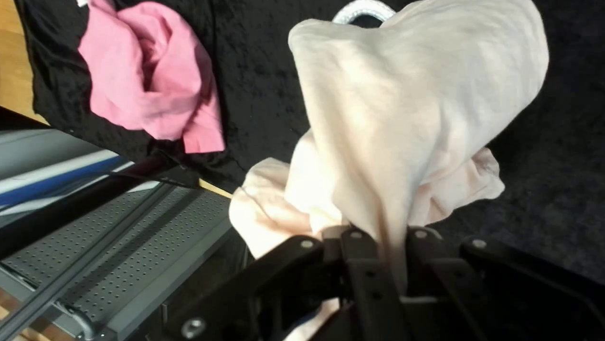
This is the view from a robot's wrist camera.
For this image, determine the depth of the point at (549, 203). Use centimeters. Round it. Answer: Approx. 34 centimeters.
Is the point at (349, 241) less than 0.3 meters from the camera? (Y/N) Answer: Y.
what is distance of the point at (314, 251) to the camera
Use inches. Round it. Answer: Approx. 5 inches.
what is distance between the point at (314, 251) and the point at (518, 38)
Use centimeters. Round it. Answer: Approx. 13 centimeters.
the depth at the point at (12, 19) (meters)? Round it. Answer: Approx. 0.55 meters.
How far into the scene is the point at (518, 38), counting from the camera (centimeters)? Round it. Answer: Approx. 15 centimeters.
